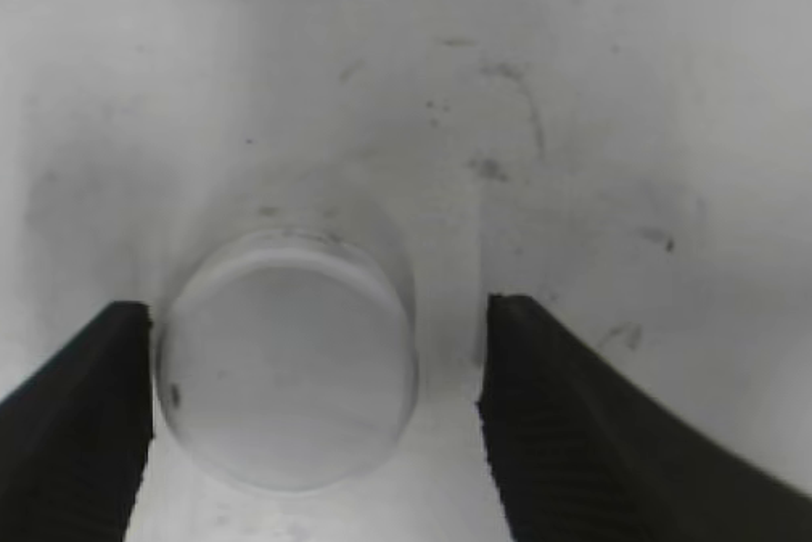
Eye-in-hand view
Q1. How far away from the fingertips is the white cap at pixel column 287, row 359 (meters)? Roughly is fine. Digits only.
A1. 0.01

